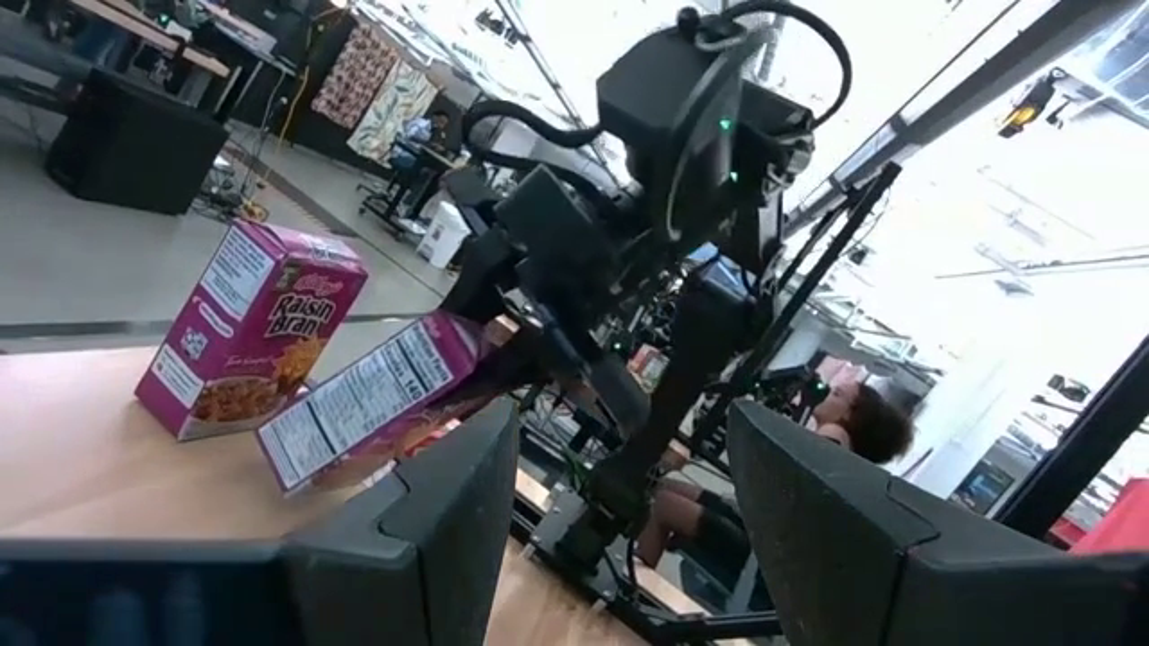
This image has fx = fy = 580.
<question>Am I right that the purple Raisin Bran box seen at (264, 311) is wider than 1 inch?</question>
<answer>Yes</answer>
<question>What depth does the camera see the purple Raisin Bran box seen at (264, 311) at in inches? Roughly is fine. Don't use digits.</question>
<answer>Twelve inches</answer>
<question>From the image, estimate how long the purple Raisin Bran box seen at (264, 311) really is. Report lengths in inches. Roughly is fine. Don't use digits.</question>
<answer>Five inches</answer>
